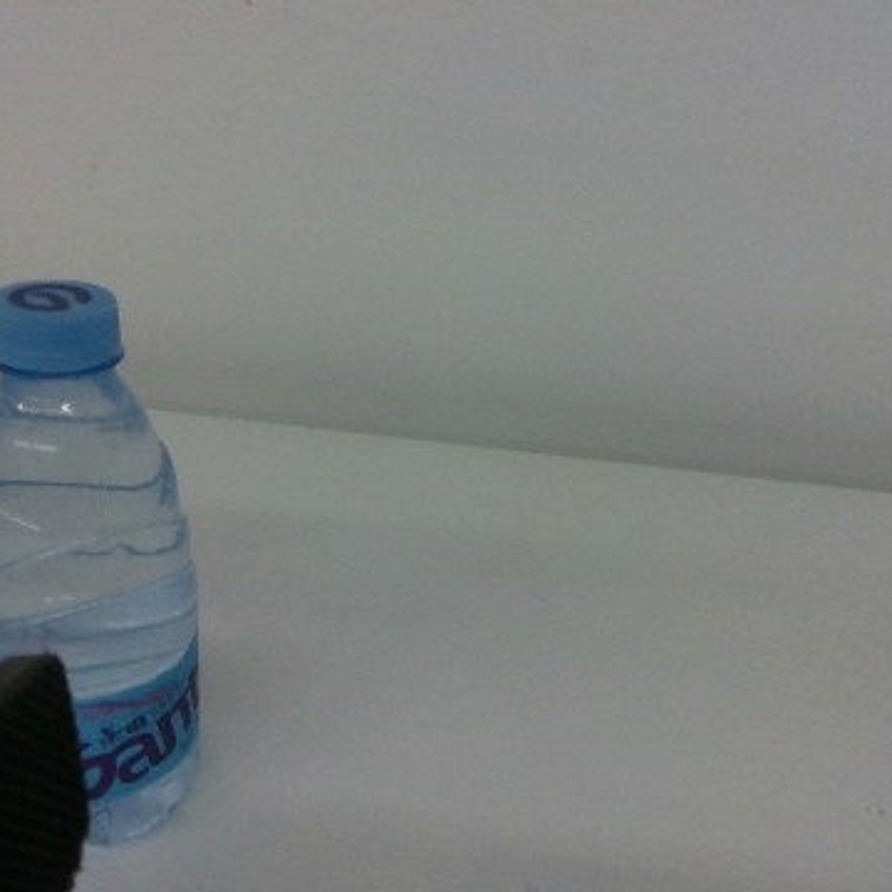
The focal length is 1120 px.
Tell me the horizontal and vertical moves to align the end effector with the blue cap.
10.2 centimeters left, 0.5 centimeters up
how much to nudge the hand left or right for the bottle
10.4 centimeters left
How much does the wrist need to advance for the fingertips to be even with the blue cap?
16.0 centimeters
